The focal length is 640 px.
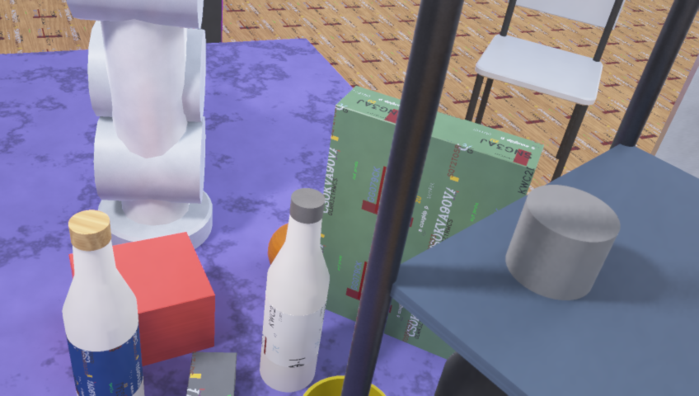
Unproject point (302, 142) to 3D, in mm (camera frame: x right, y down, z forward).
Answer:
(-80, -94, 1080)

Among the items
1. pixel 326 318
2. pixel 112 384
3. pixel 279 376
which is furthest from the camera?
pixel 326 318

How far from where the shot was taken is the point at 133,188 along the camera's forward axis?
75.4cm

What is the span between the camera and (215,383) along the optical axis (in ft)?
2.039

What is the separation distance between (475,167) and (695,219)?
23.8 cm

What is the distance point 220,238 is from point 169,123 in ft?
0.636

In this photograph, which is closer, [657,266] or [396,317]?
[657,266]

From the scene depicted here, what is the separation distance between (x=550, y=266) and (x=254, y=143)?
2.650 ft

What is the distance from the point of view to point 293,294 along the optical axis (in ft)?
1.936

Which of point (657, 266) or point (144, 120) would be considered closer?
point (657, 266)

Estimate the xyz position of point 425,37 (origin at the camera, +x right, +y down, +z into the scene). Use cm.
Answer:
(2.7, -5.7, 22.8)

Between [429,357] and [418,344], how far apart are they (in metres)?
0.020

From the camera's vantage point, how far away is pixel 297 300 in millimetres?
593

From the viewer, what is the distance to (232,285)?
78.6 cm

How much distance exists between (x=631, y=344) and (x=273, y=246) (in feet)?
1.759

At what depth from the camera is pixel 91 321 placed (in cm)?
52.5

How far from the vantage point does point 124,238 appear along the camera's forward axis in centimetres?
78.2

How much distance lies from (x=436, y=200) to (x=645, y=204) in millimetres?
263

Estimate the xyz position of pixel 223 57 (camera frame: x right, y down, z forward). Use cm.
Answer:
(-25.6, -28.6, 130.6)

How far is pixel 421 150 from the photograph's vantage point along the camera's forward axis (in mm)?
255

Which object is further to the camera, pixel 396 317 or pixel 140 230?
pixel 140 230

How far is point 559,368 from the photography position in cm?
27.1

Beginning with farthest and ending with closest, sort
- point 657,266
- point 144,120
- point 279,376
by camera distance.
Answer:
point 144,120
point 279,376
point 657,266
